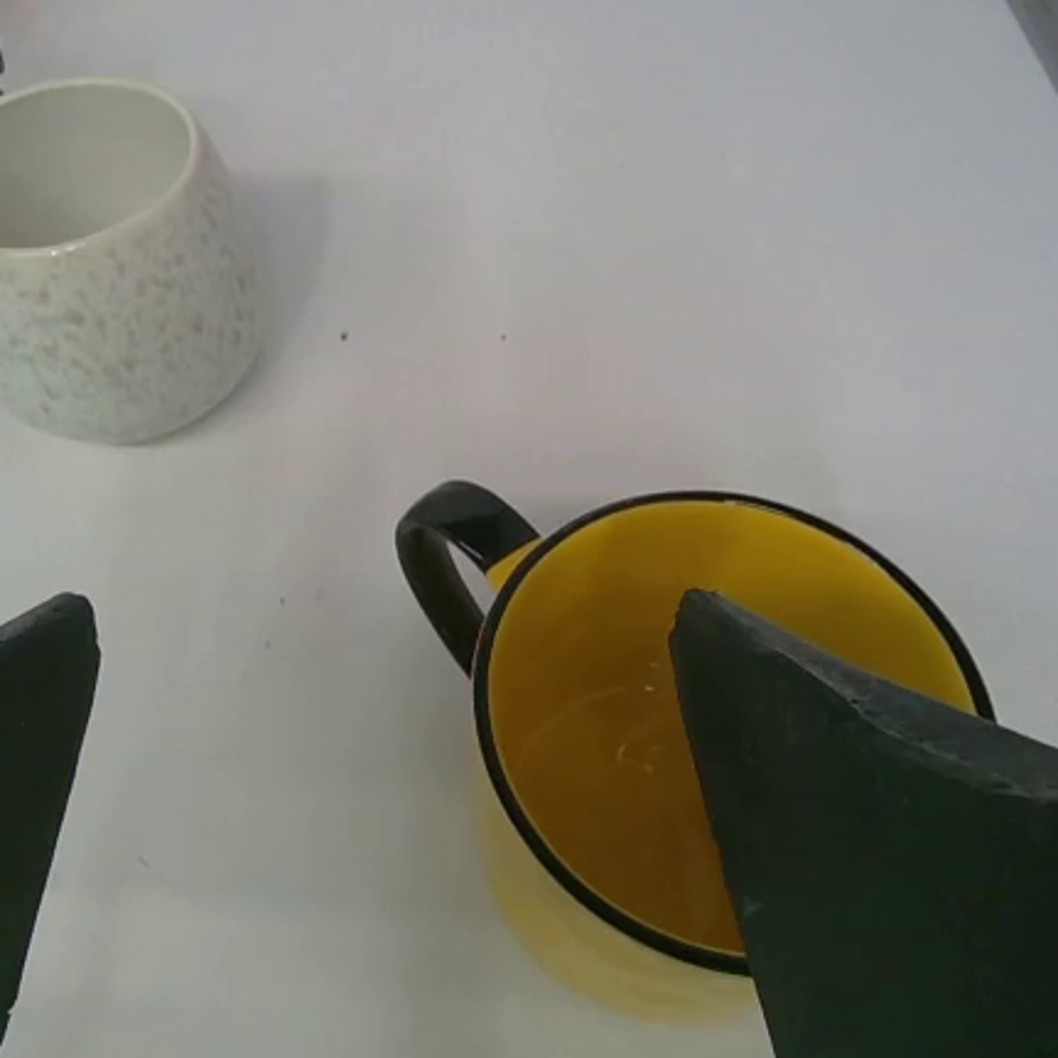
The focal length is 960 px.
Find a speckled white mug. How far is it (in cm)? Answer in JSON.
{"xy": [82, 261], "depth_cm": 24.0}
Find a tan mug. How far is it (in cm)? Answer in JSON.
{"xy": [600, 850], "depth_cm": 22.7}
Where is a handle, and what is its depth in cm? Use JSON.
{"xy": [457, 516], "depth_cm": 19.8}
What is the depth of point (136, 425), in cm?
29.1
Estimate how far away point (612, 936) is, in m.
0.15
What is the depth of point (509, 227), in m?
0.36
